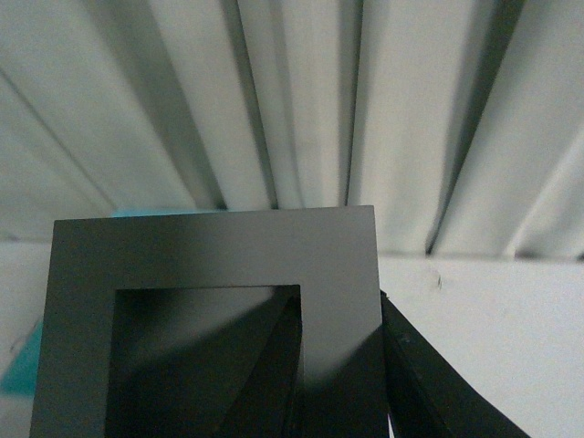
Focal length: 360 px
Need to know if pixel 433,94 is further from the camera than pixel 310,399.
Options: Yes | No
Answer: Yes
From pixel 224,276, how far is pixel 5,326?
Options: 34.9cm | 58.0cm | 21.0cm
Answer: 58.0cm
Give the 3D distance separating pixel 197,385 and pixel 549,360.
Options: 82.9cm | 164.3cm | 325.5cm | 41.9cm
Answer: 41.9cm
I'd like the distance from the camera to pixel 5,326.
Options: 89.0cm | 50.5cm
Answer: 50.5cm
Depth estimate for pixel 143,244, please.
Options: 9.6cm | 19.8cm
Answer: 9.6cm
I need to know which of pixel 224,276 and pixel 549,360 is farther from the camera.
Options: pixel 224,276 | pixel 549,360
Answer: pixel 549,360
